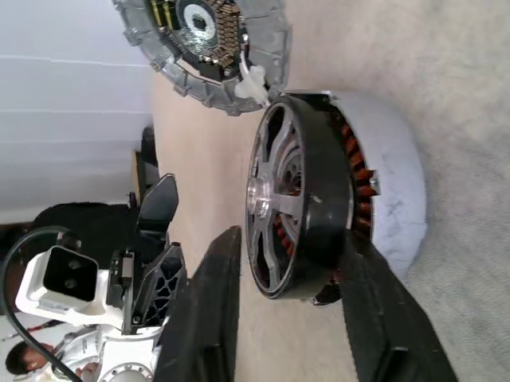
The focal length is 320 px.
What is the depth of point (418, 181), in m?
0.104
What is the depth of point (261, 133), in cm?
12.7
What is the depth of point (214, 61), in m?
0.145
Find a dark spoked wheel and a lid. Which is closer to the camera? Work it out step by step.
Dark spoked wheel: at (301, 259), depth ≈ 9.1 cm
Lid: at (220, 49), depth ≈ 13.8 cm
Compare the depths: 9.1 < 13.8
Answer: dark spoked wheel
